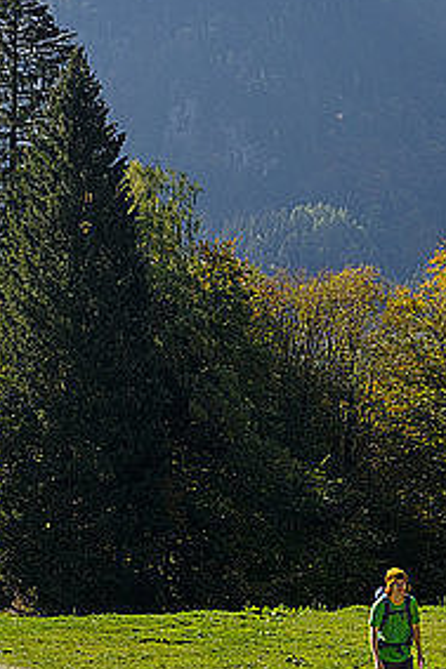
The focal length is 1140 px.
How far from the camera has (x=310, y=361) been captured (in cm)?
5944

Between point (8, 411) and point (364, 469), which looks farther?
point (364, 469)

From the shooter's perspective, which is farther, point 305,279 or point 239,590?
point 305,279

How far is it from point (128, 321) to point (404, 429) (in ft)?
54.6

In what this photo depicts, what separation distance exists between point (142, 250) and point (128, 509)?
1284cm

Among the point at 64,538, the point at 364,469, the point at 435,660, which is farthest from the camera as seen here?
the point at 364,469

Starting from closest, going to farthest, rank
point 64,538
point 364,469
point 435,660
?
1. point 435,660
2. point 64,538
3. point 364,469

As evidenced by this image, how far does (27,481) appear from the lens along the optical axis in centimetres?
4695

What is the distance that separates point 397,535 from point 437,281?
15.6 m

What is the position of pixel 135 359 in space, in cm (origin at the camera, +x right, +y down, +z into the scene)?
(-366, 100, 4869)

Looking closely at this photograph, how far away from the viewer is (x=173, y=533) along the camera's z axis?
48704 millimetres

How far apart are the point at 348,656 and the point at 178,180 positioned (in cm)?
3425

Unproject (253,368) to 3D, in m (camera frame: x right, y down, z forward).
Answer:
(1.47, 1.59, 54.47)

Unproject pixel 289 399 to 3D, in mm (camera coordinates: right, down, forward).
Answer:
(3304, 3192, 57242)

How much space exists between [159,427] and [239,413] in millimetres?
3987

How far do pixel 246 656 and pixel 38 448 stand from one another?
59.6ft

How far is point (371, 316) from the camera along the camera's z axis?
205 feet

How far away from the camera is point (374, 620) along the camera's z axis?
22002 millimetres

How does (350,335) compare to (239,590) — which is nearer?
(239,590)

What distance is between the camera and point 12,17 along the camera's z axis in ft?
200

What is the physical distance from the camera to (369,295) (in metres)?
62.9

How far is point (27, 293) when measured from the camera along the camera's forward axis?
48878 mm

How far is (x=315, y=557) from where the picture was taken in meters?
50.9
